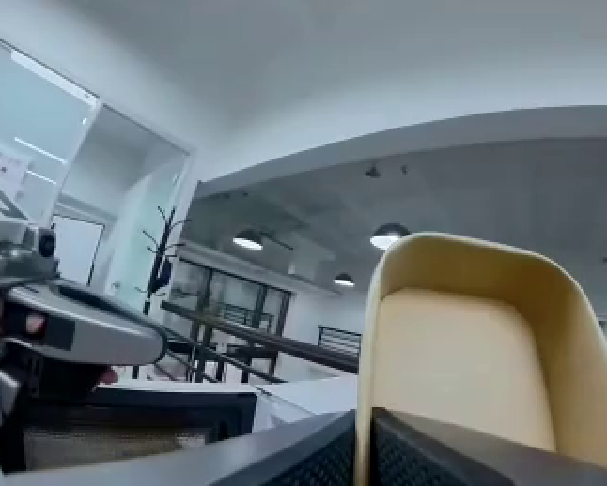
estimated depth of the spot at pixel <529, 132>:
97 cm
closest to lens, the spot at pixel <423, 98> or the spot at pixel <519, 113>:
the spot at pixel <519, 113>
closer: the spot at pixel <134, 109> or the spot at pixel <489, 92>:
the spot at pixel <489, 92>
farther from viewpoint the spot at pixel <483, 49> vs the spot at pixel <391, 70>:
the spot at pixel <391, 70>
